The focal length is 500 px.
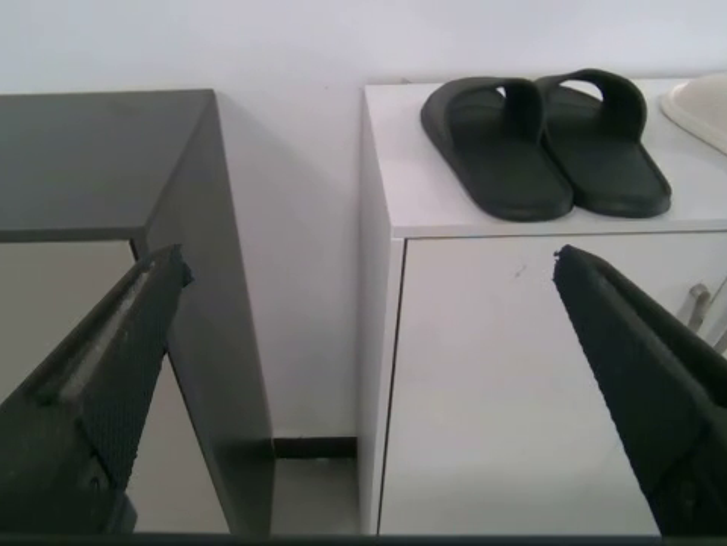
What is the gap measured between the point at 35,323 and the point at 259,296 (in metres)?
0.325

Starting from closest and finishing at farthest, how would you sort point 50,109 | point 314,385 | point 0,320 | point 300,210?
point 0,320 → point 50,109 → point 300,210 → point 314,385

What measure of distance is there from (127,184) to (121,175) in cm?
1.4

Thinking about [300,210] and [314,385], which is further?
[314,385]

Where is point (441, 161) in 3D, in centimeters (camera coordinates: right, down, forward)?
(5.1, -7.5, 33.8)

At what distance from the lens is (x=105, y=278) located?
27.8 cm

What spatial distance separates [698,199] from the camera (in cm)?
31.0

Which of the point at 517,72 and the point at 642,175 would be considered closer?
the point at 642,175

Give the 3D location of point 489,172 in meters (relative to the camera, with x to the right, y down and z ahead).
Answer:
(0.076, -0.061, 0.307)

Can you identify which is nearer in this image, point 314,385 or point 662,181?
point 662,181

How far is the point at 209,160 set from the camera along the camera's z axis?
0.421 m

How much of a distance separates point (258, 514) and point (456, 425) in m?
0.372

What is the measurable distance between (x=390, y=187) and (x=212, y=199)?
19.7cm

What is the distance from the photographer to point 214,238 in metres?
0.444

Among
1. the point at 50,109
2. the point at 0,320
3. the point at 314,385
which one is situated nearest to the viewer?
the point at 0,320

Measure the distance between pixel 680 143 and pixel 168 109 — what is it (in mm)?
394

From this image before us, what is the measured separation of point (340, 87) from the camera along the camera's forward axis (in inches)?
18.09

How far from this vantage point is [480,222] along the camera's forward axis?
0.282m

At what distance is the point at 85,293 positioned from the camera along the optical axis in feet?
0.936

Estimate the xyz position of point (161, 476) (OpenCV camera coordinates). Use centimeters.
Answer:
(-18.5, 18.6, 43.5)

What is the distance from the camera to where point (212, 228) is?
1.431 ft

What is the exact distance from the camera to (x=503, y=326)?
0.337 meters

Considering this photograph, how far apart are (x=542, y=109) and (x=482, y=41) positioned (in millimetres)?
143
